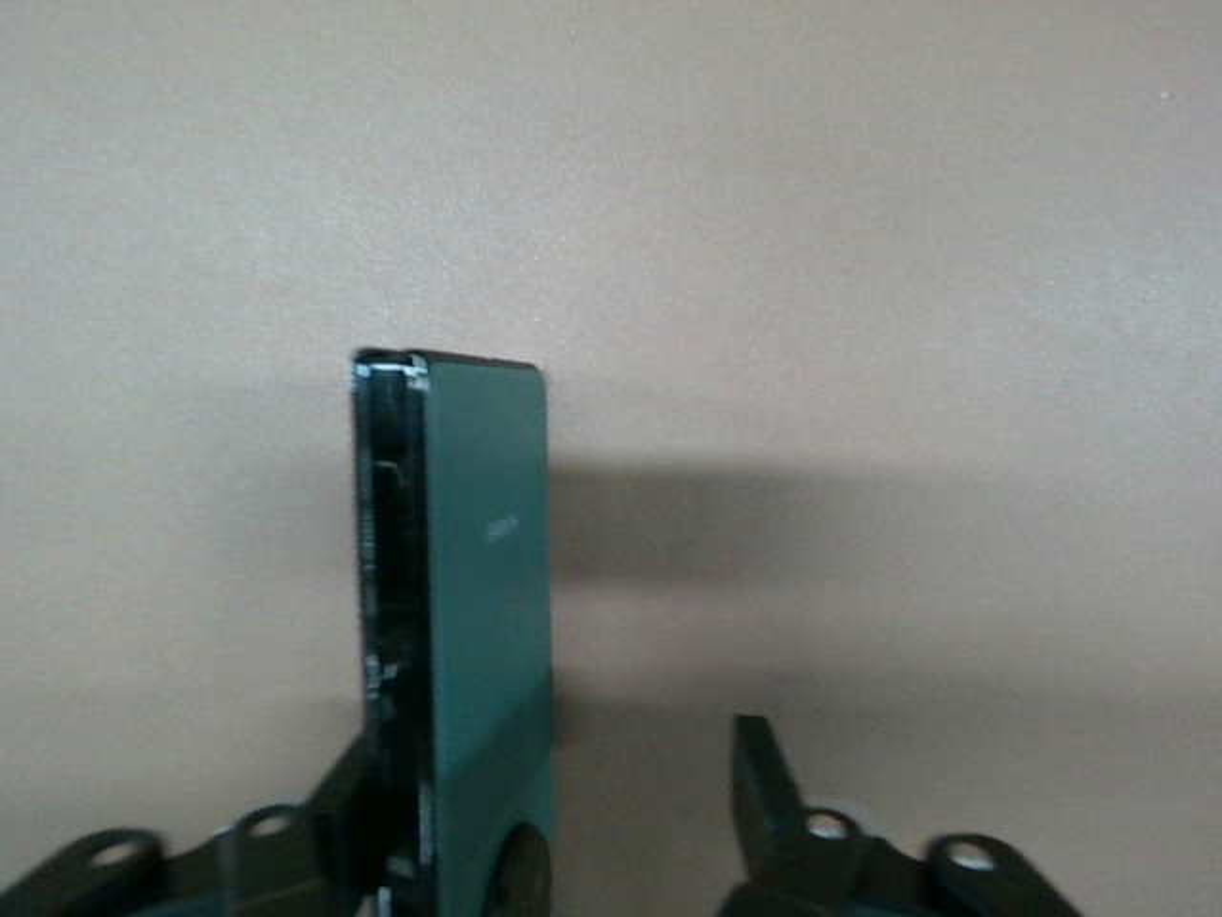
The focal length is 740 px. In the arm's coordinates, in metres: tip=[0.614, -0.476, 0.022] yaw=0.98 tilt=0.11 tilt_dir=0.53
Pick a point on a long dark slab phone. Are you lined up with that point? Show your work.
Long dark slab phone: at (489, 574)
Going straight down, the gripper lands at: (567, 695)
Error right in the picture ≈ -0.015 m
Error up in the picture ≈ 0.045 m
Picture right, in the arm's axes = (cos(yaw), sin(yaw)) = (cos(0.98), sin(0.98)) = (0.557, 0.830)
Picture up, in the arm's axes = (-sin(yaw), cos(yaw)) = (-0.830, 0.557)
Move = error right × picture right + error up × picture up = -0.015 × (0.557, 0.830) + 0.045 × (-0.830, 0.557) = (-0.046, 0.013) m
New position = tip + move = (0.614, -0.476) + (-0.046, 0.013) = (0.568, -0.463) m
Length of the move = √((-0.046)² + 0.013²) = 0.048 m
Lined up (within 0.02 m)? 0.048 ≥ 0.02, so no
